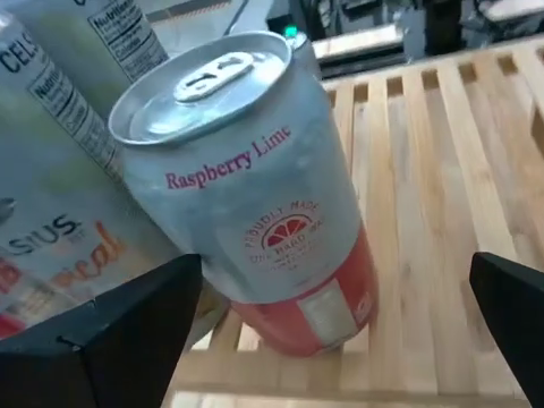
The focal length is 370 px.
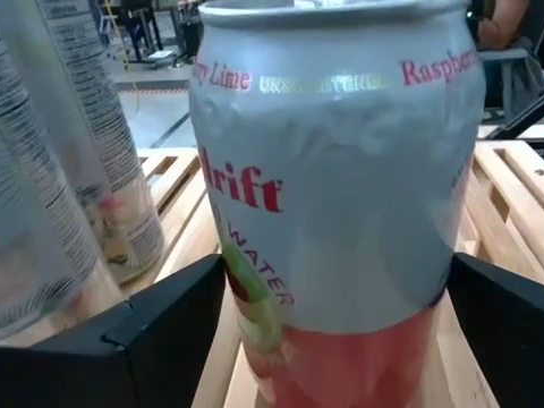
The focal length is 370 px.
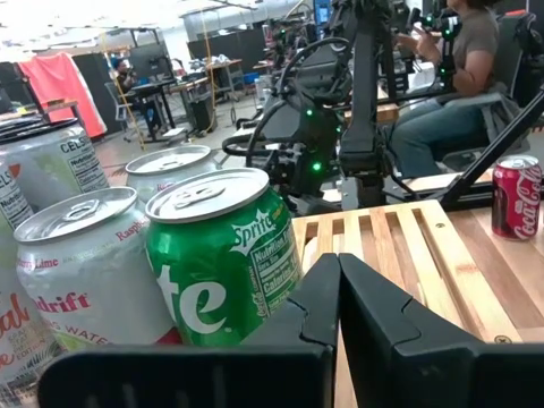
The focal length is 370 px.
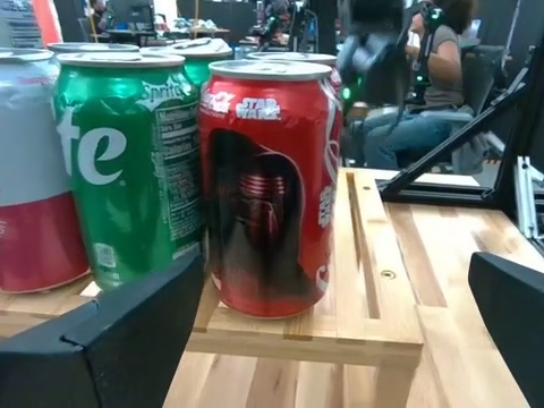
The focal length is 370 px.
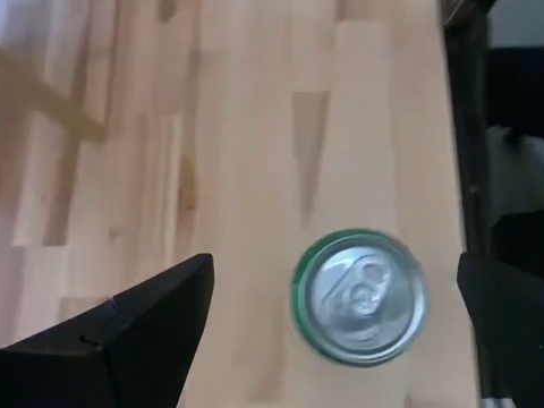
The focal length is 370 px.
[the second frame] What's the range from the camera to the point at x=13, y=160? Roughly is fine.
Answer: 0.09 metres.
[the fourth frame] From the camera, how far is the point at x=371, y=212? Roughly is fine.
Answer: 0.31 metres.
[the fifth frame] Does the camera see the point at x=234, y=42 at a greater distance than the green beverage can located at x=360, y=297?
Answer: Yes.
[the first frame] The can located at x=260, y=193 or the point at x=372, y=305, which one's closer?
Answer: The can located at x=260, y=193.
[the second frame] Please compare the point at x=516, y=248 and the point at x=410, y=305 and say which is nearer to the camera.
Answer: The point at x=410, y=305.
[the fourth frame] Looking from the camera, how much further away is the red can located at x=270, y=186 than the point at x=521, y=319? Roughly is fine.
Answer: 0.07 metres.
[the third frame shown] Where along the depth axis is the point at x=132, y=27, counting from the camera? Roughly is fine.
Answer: 4.96 metres.
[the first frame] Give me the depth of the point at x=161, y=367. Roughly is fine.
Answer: 0.09 metres.
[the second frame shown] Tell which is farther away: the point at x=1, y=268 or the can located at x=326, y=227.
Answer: The point at x=1, y=268.
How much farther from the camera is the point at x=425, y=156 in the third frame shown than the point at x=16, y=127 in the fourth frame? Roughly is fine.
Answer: 1.52 metres.
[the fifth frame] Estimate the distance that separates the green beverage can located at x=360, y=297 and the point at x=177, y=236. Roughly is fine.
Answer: 0.18 metres.
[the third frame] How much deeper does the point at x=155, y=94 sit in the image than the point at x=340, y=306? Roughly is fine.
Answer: 5.19 metres.
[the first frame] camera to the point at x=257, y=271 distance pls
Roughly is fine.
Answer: 0.11 metres.
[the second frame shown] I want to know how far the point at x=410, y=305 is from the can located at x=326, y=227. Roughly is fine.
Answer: 0.03 metres.
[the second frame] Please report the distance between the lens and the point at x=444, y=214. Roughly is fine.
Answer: 0.07 metres.
